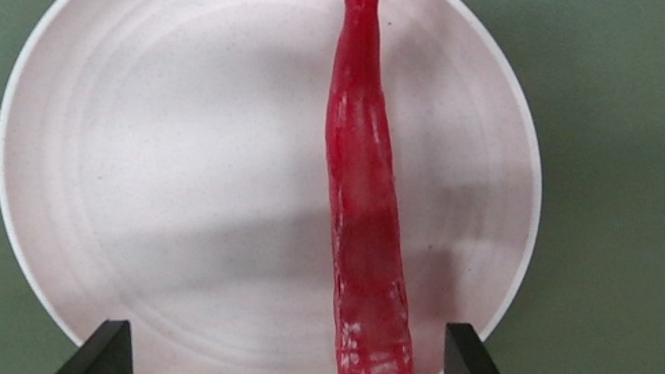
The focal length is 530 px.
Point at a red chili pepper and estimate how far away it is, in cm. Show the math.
Pixel: (369, 212)
Endpoints: (330, 219), (397, 214)
Size in the image = √((397 - 330)² + (219 - 214)²) = 67 px
Real size ≈ 2.3 cm
Depth = focal length × real size / size in the image = 530 × 2.3 / 67 = 18.2 cm
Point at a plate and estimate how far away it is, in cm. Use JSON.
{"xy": [156, 212], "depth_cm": 21.8}
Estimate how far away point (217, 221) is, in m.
0.22
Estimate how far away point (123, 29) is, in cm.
19.3
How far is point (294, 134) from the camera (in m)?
0.21
